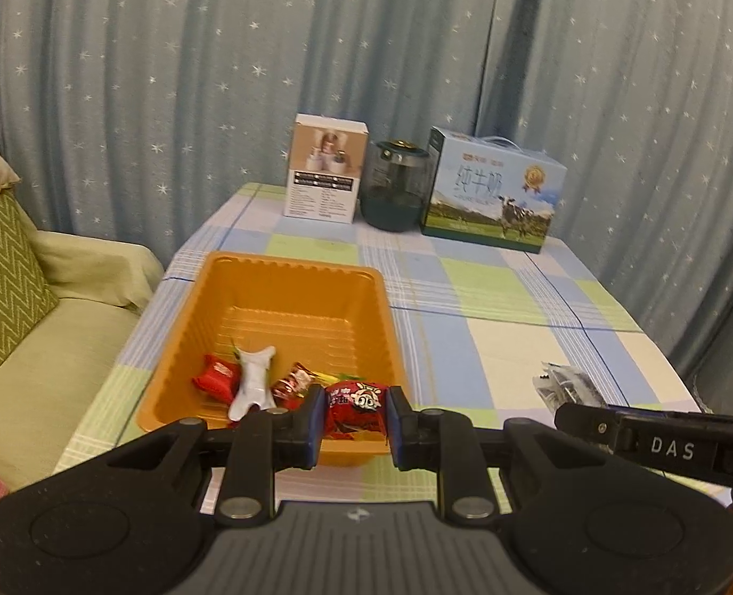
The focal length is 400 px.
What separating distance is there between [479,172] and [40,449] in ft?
3.347

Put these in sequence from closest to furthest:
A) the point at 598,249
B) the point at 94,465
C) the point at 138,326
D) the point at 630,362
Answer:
the point at 94,465 → the point at 138,326 → the point at 630,362 → the point at 598,249

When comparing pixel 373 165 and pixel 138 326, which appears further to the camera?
pixel 373 165

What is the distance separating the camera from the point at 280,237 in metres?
0.671

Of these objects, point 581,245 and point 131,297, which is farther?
point 581,245

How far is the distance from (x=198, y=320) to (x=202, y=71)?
72.5cm

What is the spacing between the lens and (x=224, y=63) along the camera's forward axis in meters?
0.775

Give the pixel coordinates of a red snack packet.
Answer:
(355, 406)

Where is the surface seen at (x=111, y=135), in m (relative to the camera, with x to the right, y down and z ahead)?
(-0.704, -0.450, 0.870)

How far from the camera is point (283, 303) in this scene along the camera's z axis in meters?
0.492

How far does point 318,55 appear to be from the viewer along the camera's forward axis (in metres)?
0.785

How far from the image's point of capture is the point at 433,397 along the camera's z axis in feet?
1.395

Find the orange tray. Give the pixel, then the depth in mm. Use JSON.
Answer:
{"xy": [288, 280], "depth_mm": 483}

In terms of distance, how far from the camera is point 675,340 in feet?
3.718

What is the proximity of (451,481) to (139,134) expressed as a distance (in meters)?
1.101

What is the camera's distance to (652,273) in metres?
1.130

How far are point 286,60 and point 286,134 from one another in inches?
7.10

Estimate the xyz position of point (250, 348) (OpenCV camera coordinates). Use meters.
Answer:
(-0.132, 0.058, 0.436)

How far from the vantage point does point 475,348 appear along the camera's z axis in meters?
0.509
